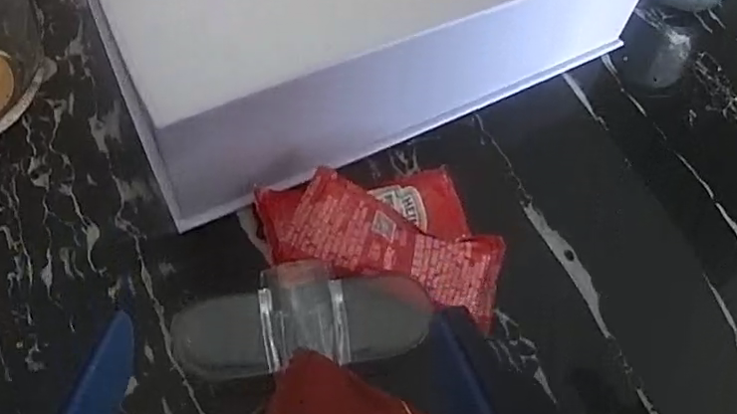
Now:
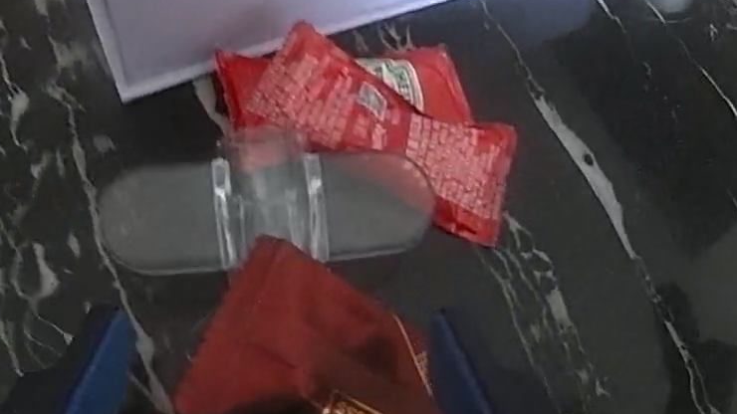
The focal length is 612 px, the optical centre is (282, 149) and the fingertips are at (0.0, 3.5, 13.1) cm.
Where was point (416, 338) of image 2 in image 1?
out of view
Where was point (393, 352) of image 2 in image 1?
out of view
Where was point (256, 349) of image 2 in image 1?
out of view
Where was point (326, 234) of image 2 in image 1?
[348, 341]
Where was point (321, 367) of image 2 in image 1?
out of view
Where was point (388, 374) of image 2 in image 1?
out of view
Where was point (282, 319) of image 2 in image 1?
[316, 410]
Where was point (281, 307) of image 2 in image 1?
[315, 400]
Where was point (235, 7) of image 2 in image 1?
[268, 155]
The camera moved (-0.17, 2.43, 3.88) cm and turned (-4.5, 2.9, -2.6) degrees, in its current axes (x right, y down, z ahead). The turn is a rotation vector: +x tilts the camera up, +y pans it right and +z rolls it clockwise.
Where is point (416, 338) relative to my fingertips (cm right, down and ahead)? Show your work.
Same point in image 1: out of view, so can't triangulate
Estimated depth ≈ 13.2 cm
Right of the camera ≈ 3.1 cm
Down from the camera ≈ 4.3 cm
Offset = (right, down, depth) − fingertips = (3.1, 4.3, 13.2) − (0.0, 3.5, 13.1) = (3.1, 0.8, 0.1) cm
Between the fingers? maybe
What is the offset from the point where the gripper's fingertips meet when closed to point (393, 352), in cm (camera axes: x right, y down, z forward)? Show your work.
Same point in image 1: out of view, so can't triangulate
Estimated depth ≈ 12.5 cm
Right of the camera ≈ 2.4 cm
Down from the camera ≈ 4.4 cm
Offset = (right, down, depth) − fingertips = (2.4, 4.4, 12.5) − (0.0, 3.5, 13.1) = (2.4, 0.9, -0.6) cm
Between the fingers? maybe
